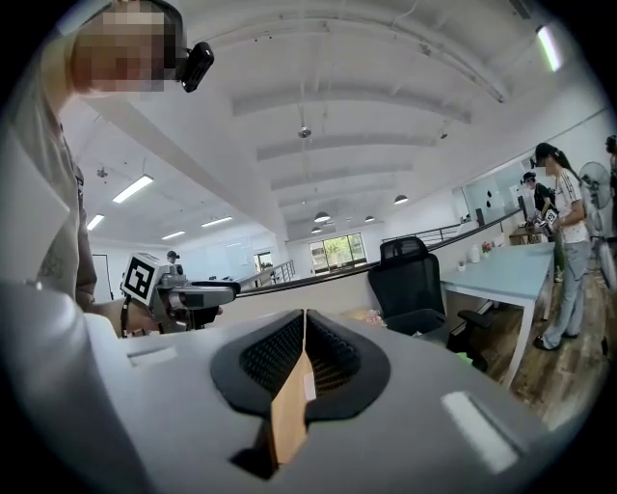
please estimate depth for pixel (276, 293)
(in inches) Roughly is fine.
37 inches

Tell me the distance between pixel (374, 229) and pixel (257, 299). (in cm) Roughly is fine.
733 centimetres

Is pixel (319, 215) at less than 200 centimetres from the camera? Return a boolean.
False

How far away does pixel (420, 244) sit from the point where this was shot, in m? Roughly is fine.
0.84 metres

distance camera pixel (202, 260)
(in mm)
5451 millimetres

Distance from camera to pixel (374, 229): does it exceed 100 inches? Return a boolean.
True

